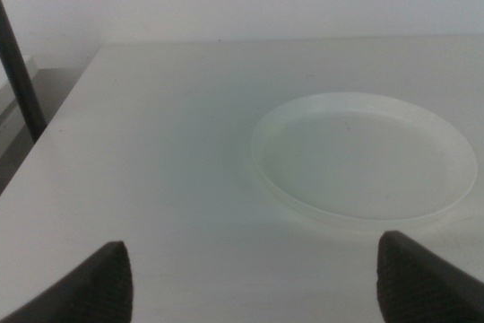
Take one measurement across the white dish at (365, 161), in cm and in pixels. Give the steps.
True size ≈ 18.7 cm
Opposite edges: (254, 161), (475, 161)
Apparent size = 475 - 254 = 221 px
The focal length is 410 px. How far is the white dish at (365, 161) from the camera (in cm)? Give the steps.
Depth = focal length · true size / apparent size = 410 · 18.7 / 221 = 34.7 cm
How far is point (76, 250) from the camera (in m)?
0.296
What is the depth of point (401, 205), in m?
0.321
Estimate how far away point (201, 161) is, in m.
0.377
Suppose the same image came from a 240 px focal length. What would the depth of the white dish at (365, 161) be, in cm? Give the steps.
Depth = focal length · true size / apparent size = 240 · 18.7 / 221 = 20.3 cm
